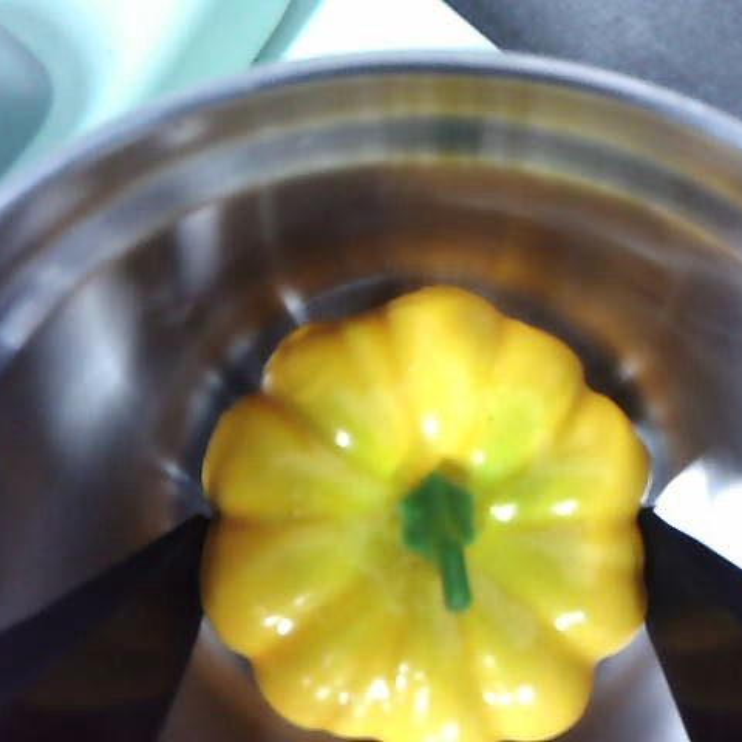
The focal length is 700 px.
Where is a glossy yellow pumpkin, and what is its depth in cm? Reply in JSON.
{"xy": [427, 507], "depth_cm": 9.6}
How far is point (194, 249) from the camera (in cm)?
10.7
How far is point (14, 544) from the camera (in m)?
0.11
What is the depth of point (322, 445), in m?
0.10
